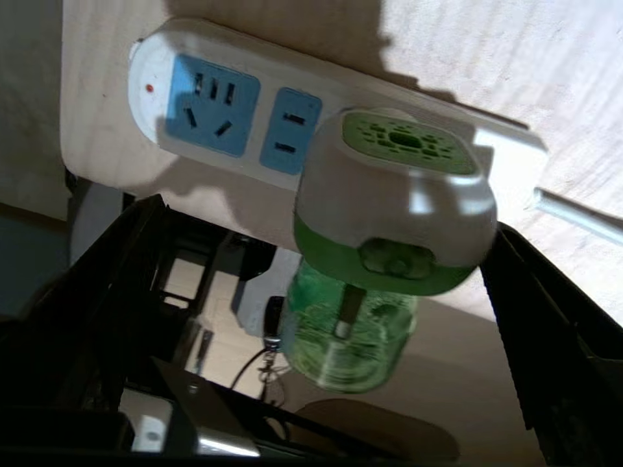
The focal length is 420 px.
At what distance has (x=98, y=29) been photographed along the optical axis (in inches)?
7.20

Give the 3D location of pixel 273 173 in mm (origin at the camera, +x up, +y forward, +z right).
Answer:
(25, 178, -17)

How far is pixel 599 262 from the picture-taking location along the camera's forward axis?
221 millimetres

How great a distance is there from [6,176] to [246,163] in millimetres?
1397

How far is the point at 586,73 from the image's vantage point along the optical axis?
7.02 inches

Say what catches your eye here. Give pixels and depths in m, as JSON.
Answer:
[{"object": "power strip", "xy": [207, 111], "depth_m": 0.166}]

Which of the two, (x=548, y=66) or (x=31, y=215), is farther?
(x=31, y=215)

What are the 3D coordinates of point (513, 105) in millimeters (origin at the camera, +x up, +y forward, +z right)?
(56, 187, 87)

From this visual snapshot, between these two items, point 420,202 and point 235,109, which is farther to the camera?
point 235,109

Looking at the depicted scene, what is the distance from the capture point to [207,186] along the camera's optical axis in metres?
0.219

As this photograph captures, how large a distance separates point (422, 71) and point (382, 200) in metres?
0.108

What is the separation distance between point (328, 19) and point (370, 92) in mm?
41

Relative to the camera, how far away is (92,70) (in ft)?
0.629

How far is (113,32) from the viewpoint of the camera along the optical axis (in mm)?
183

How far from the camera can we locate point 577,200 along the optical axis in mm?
205

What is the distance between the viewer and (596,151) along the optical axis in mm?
193

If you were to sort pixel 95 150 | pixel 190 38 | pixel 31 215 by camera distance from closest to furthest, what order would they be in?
pixel 190 38, pixel 95 150, pixel 31 215

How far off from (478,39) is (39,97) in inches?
48.92
